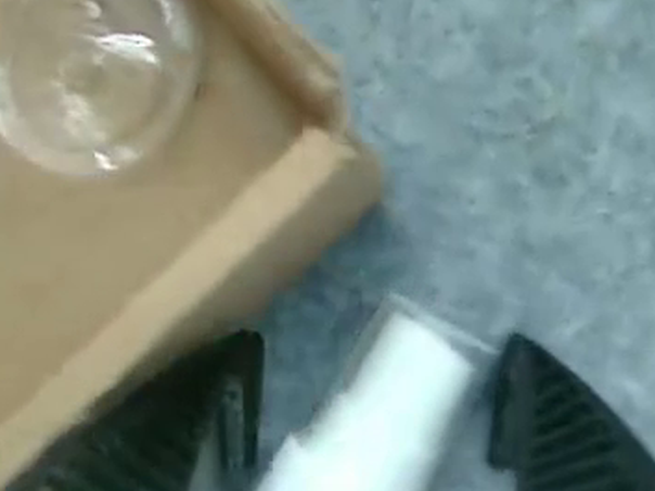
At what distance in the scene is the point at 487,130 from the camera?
122 millimetres

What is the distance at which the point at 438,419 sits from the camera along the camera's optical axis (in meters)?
0.11

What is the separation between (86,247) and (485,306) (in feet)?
0.20

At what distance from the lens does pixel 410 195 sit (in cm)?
12.3

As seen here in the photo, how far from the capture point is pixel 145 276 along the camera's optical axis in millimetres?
130

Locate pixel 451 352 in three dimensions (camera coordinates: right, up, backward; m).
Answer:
(0.017, -0.014, -0.113)

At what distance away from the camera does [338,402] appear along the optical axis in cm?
11.2

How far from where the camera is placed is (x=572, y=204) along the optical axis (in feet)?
0.39

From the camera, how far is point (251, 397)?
11.8 cm

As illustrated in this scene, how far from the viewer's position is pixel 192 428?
10.1cm

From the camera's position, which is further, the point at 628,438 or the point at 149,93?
the point at 149,93

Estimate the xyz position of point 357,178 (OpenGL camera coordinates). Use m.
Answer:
(0.004, 0.008, -0.099)

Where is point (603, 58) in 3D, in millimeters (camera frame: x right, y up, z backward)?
(40, 27, -119)

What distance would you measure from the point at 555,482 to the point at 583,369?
0.03 meters

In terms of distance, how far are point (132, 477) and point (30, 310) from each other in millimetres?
49

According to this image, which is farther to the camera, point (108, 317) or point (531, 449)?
point (108, 317)

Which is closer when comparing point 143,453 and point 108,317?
point 143,453

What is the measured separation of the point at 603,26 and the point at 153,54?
2.68 inches

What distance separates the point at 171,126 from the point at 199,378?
1.66 inches

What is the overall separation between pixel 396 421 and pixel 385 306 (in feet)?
0.07

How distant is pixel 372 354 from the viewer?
4.46 inches
